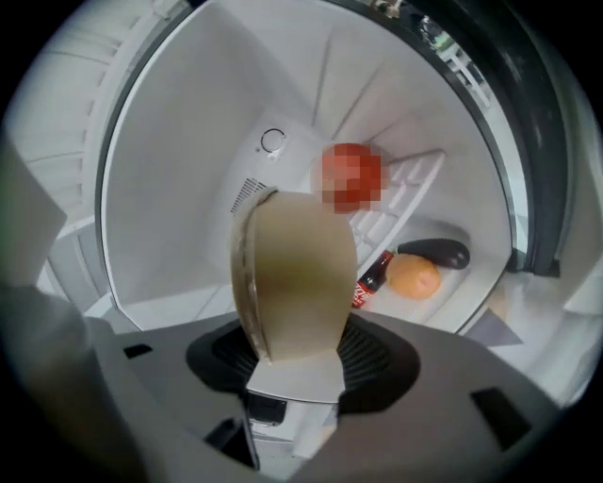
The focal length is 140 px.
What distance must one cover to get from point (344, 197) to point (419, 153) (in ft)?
0.310

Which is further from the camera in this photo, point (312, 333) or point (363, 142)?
point (363, 142)

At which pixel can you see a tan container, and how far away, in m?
(297, 274), 0.066 m

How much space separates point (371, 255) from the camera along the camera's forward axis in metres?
0.116

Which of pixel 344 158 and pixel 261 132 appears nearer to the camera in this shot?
pixel 344 158

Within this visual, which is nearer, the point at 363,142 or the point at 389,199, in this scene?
the point at 389,199

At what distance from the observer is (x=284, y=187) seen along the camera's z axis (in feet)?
0.825

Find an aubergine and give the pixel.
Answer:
[434,252]

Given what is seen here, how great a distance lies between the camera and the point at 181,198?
17.4cm

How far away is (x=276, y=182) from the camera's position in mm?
250

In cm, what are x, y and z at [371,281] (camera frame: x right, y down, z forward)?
(14.0, 8.6, 26.0)

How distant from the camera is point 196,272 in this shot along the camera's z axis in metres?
0.257

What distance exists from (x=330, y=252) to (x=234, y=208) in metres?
0.257

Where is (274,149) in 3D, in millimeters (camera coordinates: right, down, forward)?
(-48, -161, 231)

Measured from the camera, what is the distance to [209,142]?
0.530ft

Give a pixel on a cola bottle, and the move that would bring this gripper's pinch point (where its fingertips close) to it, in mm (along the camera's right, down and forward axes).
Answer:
[372, 276], offset (149, 24, 154)

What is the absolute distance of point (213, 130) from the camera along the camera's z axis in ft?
0.495

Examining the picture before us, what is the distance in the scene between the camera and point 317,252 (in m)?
0.068

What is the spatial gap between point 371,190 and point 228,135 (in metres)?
0.228

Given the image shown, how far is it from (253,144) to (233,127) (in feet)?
0.172
